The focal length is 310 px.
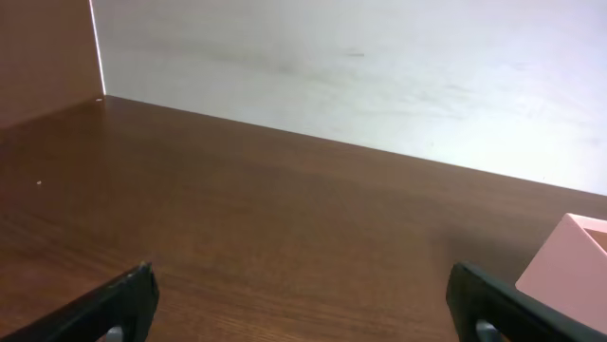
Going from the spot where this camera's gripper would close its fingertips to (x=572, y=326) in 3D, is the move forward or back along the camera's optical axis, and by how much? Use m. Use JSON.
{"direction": "back", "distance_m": 0.037}

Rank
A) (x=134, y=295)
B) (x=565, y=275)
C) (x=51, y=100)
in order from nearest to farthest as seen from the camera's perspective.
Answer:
(x=134, y=295), (x=565, y=275), (x=51, y=100)

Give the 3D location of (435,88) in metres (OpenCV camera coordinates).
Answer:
(0.236, -0.149, 0.552)

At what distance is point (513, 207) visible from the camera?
49.4 centimetres

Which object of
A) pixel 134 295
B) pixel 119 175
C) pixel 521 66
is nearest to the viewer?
pixel 134 295

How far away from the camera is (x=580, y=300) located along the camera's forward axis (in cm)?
26.0

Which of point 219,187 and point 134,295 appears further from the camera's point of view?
point 219,187

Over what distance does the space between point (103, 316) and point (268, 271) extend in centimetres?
25.4

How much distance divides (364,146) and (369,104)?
0.280 ft

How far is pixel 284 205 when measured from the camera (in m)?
0.418

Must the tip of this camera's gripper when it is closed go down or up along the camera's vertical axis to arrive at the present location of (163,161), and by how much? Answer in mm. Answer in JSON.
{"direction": "up", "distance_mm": 49}

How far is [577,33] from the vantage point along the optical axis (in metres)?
0.475

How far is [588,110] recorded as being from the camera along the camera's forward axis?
51.8 centimetres

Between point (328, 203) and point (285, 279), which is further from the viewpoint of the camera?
point (328, 203)

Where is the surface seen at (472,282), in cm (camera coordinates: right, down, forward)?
(4.5, 3.0, 8.2)

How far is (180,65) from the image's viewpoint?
62.7 cm

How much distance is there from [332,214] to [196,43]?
0.438 m

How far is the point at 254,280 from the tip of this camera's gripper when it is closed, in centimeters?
22.7

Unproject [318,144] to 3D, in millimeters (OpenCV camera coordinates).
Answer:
(26, -53, 605)

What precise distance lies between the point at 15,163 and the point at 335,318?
0.471 metres

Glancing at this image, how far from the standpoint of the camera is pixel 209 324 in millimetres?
258

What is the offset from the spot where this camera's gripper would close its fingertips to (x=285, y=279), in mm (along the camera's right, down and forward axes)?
(-18, 75, 214)

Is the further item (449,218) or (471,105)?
(471,105)

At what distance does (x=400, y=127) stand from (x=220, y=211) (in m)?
0.381

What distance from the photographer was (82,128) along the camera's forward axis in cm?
53.4

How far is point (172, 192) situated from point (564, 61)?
0.639 metres

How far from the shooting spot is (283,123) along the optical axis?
63.9cm
